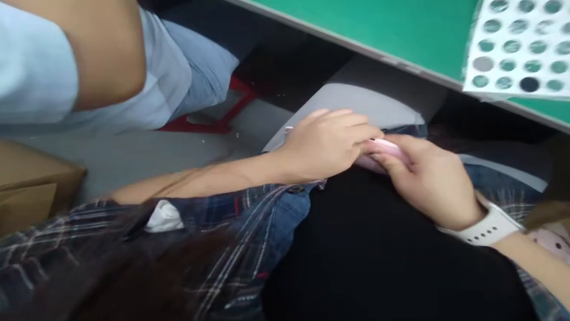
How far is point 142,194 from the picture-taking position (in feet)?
0.851

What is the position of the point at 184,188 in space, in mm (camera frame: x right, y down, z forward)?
(-106, 37, 252)

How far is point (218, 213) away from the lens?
0.174m

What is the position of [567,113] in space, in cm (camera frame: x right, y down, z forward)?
(23.9, -5.2, 17.7)

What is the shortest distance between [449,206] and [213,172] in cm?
24.2

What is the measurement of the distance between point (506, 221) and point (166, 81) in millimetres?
466

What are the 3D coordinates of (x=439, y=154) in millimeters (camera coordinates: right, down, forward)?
(154, -9, 222)

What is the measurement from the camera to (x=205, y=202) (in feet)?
0.623

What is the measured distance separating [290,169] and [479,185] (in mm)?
349

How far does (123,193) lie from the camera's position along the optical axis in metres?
0.267

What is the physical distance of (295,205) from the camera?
0.536 feet

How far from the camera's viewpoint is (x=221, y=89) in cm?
42.8

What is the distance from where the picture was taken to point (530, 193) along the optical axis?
37.4 centimetres

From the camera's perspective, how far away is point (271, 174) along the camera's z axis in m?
0.235

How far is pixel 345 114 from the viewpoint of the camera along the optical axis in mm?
241
